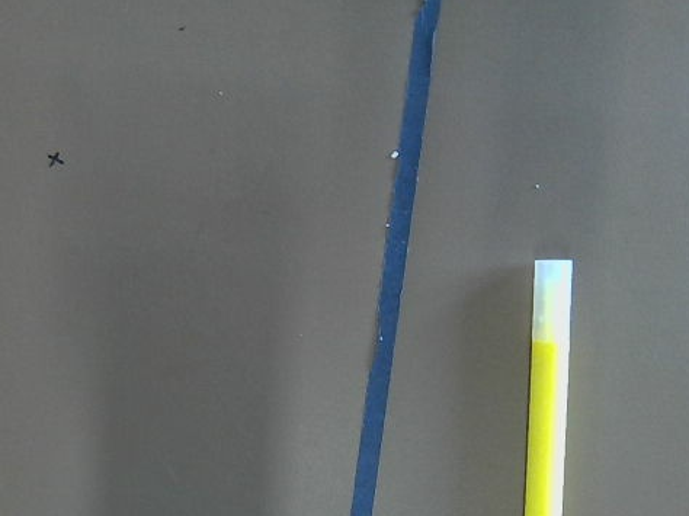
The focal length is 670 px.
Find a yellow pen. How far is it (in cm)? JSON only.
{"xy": [551, 272], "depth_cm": 29.2}
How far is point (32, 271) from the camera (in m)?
0.33
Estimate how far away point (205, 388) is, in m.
0.32
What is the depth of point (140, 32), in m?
0.31
